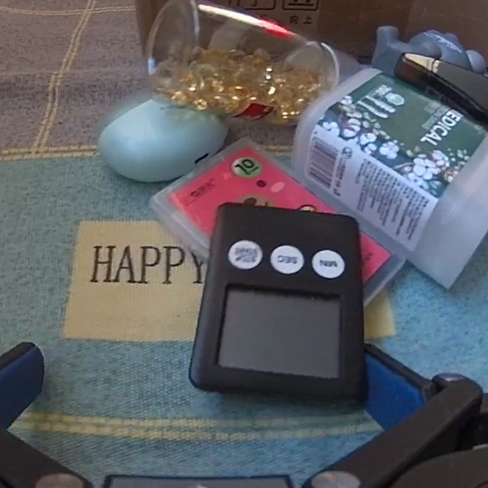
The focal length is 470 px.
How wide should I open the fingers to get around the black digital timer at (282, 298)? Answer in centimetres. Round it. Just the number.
5
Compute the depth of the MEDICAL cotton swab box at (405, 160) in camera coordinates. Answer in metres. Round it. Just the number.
0.15
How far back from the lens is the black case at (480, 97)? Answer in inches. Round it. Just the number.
7
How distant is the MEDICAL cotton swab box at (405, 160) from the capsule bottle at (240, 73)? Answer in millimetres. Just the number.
72
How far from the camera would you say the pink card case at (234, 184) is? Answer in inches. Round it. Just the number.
7
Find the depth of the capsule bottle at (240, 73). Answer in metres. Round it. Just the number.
0.18
